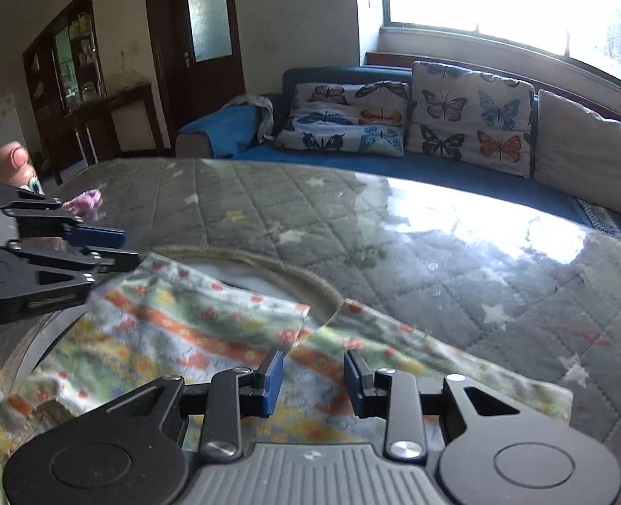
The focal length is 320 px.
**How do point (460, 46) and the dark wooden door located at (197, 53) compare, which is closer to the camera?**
point (460, 46)

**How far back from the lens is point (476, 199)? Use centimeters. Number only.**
32.3

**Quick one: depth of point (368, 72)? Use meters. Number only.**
1.453

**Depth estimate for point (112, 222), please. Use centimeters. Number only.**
33.9

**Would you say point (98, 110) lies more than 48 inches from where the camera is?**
yes

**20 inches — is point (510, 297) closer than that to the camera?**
yes

